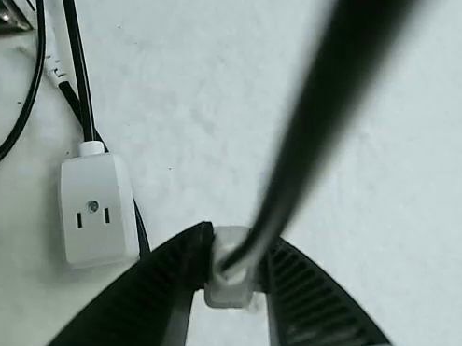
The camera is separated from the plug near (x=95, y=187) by 7 in.
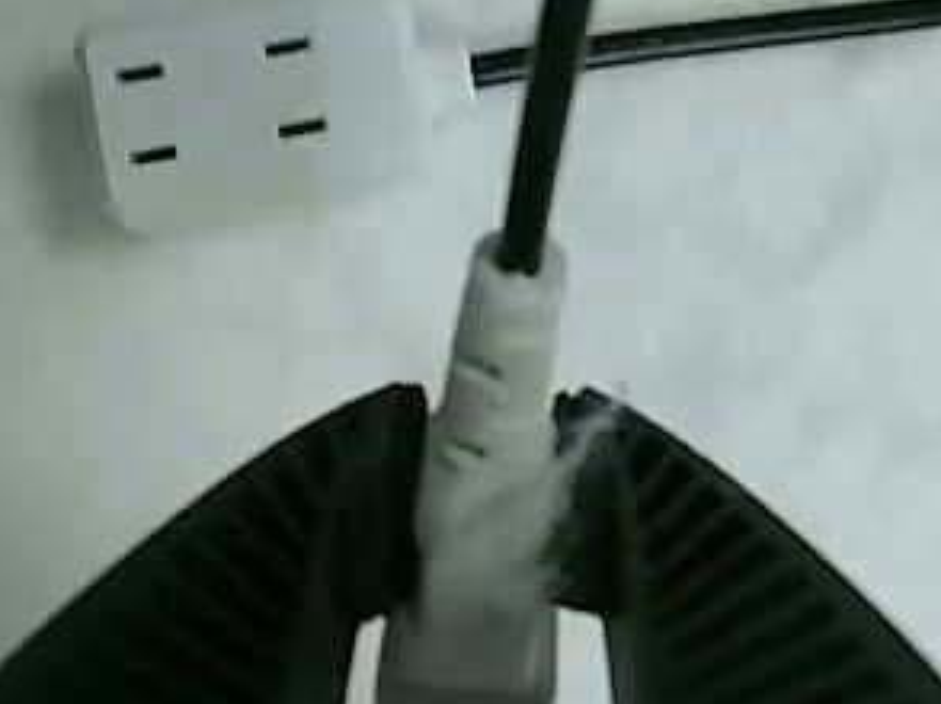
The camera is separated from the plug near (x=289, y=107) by 9 in.
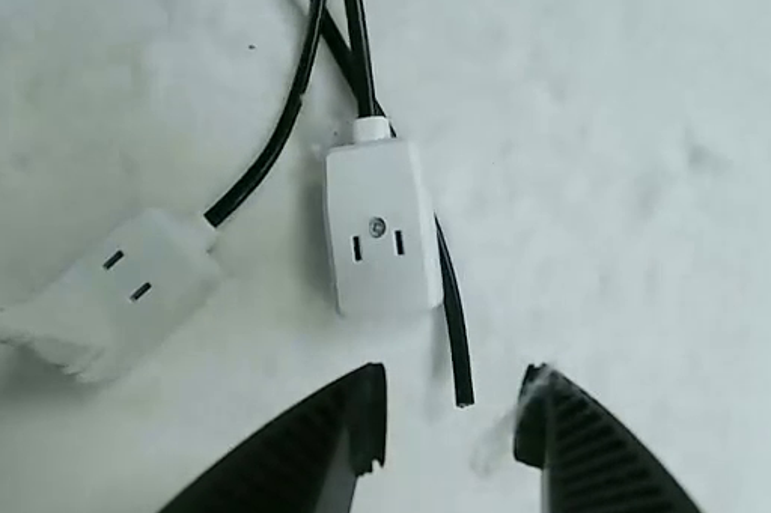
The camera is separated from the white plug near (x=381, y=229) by 7 in.
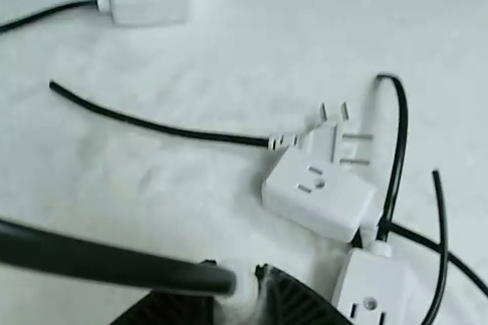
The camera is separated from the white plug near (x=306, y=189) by 9 in.
